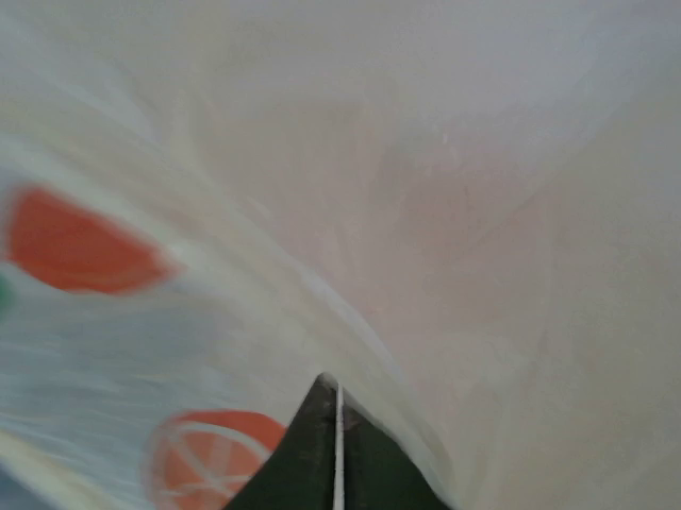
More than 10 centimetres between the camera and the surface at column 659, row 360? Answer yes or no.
Yes.

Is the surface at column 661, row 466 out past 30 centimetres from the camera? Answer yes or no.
No.

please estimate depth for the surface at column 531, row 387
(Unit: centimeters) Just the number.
19.7

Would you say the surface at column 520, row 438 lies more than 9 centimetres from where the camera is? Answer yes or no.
Yes.

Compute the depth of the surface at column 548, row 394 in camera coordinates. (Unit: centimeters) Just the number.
19.4

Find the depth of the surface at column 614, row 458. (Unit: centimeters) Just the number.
17.3

